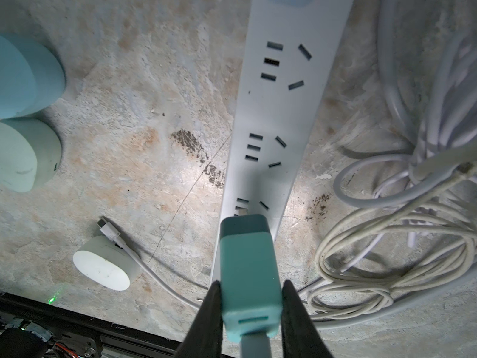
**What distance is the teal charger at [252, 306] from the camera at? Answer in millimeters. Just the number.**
78

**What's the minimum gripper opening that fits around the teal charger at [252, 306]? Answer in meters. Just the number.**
0.024

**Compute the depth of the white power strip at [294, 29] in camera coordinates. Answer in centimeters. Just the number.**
9.0

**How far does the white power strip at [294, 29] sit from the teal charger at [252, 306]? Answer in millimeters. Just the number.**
111

